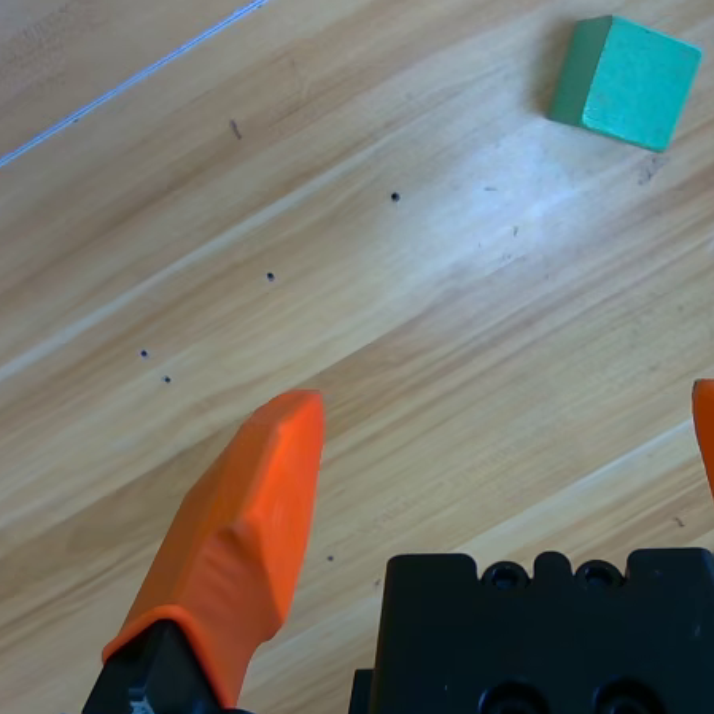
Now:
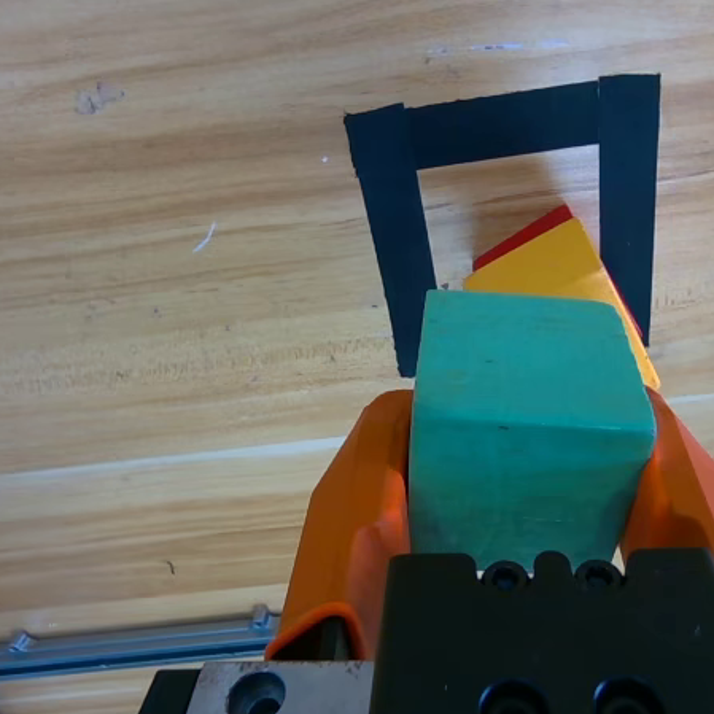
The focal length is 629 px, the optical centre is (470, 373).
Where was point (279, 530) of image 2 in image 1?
out of view
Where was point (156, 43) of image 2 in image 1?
[689, 117]
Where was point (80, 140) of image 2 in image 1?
[639, 202]
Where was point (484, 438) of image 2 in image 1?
out of view
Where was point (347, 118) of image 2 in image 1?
out of view
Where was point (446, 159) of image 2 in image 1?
out of view
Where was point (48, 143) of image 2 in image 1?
[619, 212]
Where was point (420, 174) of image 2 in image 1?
out of view
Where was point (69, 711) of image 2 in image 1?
hidden
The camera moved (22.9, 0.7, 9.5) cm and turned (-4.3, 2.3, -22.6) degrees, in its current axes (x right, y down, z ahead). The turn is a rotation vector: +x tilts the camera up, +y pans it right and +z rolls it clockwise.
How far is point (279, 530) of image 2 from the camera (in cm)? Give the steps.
Match in image 1: out of view, so can't triangulate
Depth ≈ 30.5 cm
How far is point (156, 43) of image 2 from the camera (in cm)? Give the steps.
Match in image 1: (689, 117)
Lens distortion: small
With the camera's turn undone = (689, 117) rotated by (4.3, -2.3, 22.6) degrees = (759, 168)
Disparity in x = 759 − 156 = 603 px
Pixels from centre = 759 − 470 = 289 px
Depth = (focal length × move right − pixels from centre × move ahead) ÷ disparity = (629 × 22.9 − 289 × 9.5) ÷ 603 = (14404.1 − 2745.5) ÷ 603 = 11658.6 ÷ 603 = 19.3 cm
